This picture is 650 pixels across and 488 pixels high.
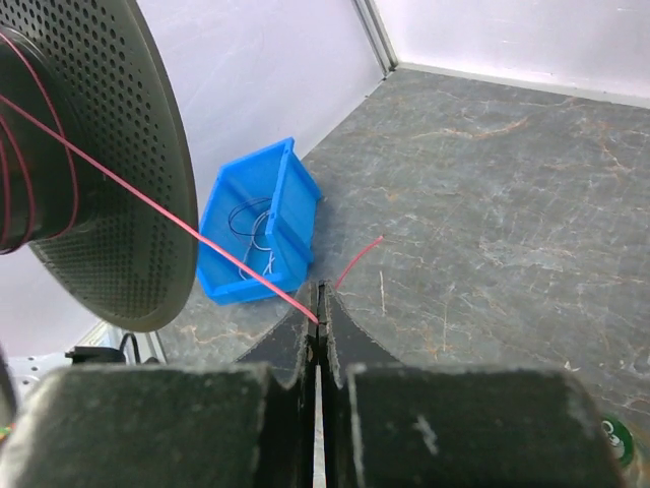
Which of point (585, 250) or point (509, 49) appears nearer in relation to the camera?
point (585, 250)

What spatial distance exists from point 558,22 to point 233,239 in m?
0.57

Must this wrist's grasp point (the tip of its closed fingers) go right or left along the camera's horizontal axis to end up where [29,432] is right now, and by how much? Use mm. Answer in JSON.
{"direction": "left", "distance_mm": 21}

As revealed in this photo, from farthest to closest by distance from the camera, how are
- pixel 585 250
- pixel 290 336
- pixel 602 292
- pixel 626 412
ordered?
pixel 585 250, pixel 602 292, pixel 626 412, pixel 290 336

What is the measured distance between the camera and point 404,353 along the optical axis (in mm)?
453

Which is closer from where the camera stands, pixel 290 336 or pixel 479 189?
pixel 290 336

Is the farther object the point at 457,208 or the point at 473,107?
the point at 473,107

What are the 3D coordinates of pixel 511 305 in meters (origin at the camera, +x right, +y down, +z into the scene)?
(0.204, 0.066, 0.427)

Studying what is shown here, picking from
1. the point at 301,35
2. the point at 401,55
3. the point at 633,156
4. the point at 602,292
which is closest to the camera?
the point at 602,292

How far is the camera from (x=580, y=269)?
1.356ft

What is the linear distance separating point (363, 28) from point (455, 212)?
1.680 ft

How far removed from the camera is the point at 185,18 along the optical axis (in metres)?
0.65

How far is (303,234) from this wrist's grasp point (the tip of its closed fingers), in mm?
470

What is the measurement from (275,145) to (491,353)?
1.456ft

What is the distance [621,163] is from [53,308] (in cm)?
93.6

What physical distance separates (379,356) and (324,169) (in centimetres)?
68.0

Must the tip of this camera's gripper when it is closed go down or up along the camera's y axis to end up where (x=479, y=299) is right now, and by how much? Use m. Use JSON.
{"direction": "down", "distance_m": 0.044}

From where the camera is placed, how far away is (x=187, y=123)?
2.393ft

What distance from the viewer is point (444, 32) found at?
0.70 metres

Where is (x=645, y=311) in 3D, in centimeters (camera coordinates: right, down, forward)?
(29.8, 6.2, 36.4)

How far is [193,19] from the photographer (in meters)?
0.66

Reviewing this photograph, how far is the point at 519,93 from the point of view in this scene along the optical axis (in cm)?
61.1

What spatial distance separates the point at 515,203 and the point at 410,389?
1.726 ft

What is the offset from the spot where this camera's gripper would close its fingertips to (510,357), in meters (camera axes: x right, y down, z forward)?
(0.190, 0.095, 0.247)

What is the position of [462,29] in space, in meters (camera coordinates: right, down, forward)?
(0.235, -0.362, 0.664)

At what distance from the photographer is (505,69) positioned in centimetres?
64.8

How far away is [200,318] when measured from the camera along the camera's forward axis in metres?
0.67
